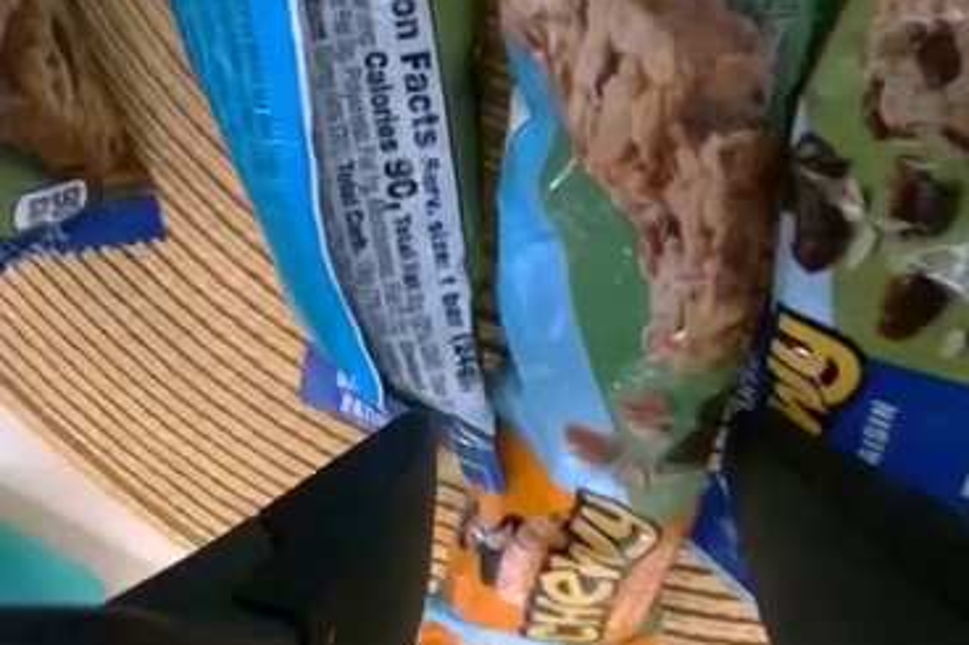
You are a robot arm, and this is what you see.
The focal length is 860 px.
I want to know how far the orange-and-green bar at pixel <625, 167> is from the camera. Reply in plain English. Roughly 3.5 inches from the viewpoint.
What planar move lines the claw up with the orange-and-green bar at pixel <625, 167>, no forward motion? Reply in plain English. Move the gripper 0.1 inches to the right and 1.5 inches up.
